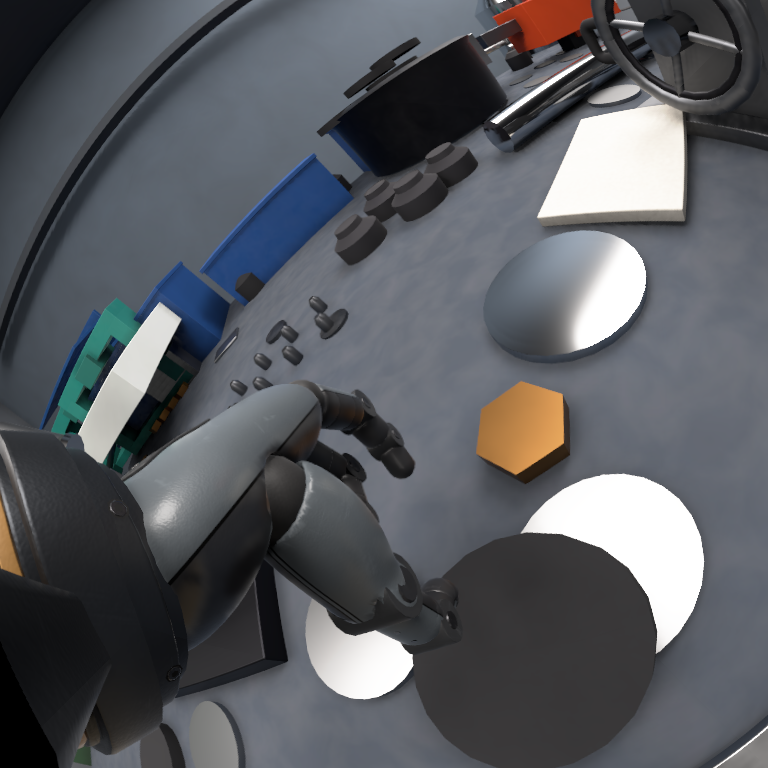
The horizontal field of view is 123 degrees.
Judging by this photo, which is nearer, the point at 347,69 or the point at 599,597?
the point at 599,597

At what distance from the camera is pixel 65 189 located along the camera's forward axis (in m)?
1.075

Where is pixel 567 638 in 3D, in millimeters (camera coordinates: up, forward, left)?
(-115, 118, -83)

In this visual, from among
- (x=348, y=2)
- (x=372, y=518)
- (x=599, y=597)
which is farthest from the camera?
(x=348, y=2)

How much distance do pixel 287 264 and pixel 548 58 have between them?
4.125 feet

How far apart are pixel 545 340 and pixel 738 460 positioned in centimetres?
16.2

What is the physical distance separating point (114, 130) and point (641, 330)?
2207 mm

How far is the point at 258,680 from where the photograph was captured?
0.233m

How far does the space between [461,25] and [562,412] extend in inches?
93.30

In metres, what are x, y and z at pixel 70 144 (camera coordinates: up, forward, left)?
(1.261, 1.053, 1.651)

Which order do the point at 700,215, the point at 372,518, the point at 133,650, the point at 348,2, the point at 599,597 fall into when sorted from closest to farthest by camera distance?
1. the point at 133,650
2. the point at 372,518
3. the point at 599,597
4. the point at 700,215
5. the point at 348,2

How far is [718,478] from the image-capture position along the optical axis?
0.416ft

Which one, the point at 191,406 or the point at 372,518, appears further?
the point at 191,406

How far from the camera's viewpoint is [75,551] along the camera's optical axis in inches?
1.23

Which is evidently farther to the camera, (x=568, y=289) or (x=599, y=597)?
(x=568, y=289)

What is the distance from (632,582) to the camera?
0.367 ft

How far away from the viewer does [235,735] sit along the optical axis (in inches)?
7.69

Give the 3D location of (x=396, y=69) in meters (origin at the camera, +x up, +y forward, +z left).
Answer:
(0.766, 0.635, -0.030)

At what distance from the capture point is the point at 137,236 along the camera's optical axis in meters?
1.486

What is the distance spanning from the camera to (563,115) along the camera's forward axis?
1.547 feet

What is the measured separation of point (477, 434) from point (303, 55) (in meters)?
2.021

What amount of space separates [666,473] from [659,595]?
2.67 inches

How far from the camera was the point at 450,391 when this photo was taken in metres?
0.298
